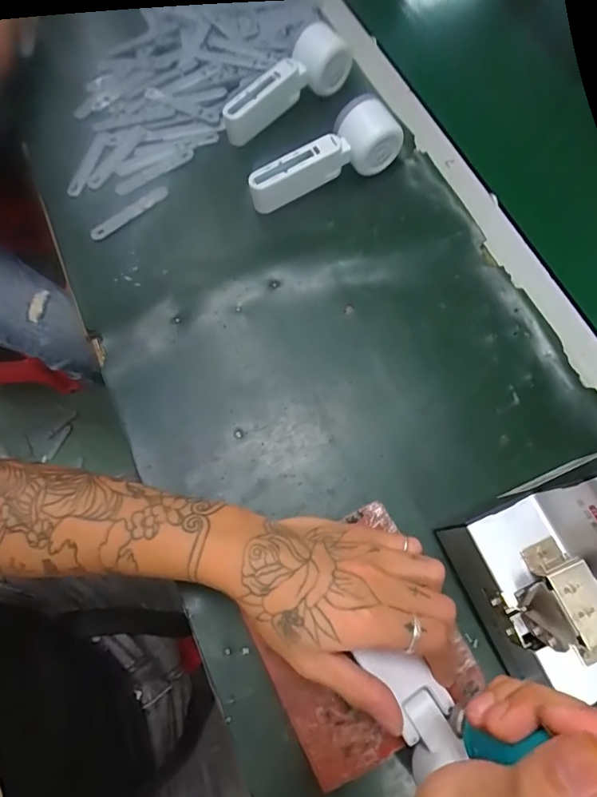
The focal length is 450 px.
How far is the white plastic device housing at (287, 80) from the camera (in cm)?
51.6
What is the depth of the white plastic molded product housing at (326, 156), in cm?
46.7
